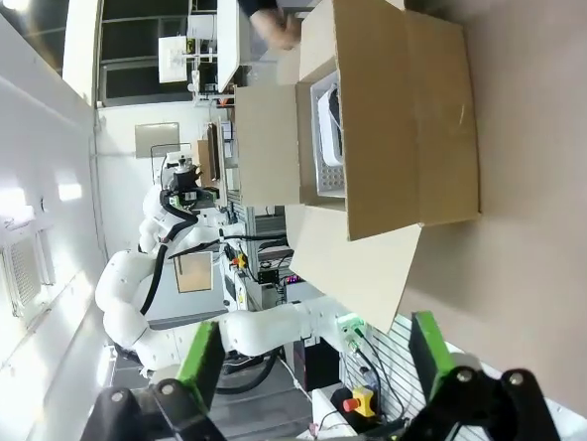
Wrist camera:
Prompt: Give an estimate of the distance between the box at pixel (404, 106) and the tray at pixel (328, 140).
a) 25.9 centimetres b) 17.7 centimetres
Response: a) 25.9 centimetres

Prompt: Any idea how far the spot at pixel (297, 146) is from the spot at pixel (42, 187)?
a) 344.4 centimetres b) 74.6 centimetres c) 160.3 centimetres d) 34.7 centimetres
Response: a) 344.4 centimetres

Prompt: Quick one: depth of the tray at pixel (328, 140)?
a) 89.4 centimetres b) 59.7 centimetres
Response: b) 59.7 centimetres

Prompt: Along the viewing direction, how far away is the box at pixel (404, 106)?
a) 123.9 centimetres b) 65.3 centimetres c) 34.4 centimetres
Response: c) 34.4 centimetres

